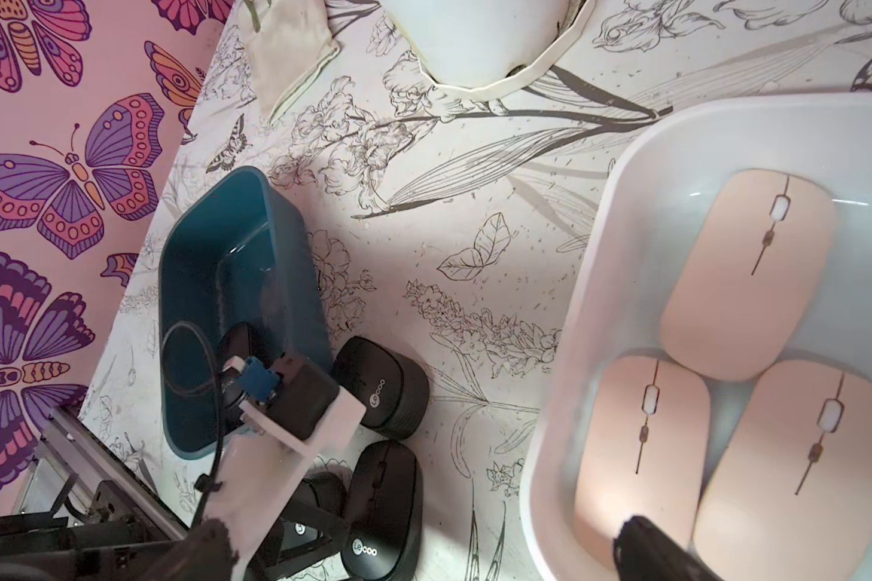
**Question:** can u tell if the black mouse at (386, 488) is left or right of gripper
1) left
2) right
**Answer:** 1

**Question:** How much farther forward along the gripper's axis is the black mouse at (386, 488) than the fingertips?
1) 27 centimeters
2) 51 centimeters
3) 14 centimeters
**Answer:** 3

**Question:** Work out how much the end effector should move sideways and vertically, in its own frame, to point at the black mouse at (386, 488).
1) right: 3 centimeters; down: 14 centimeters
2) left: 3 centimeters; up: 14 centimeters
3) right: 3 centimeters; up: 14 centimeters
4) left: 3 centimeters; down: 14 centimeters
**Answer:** 4

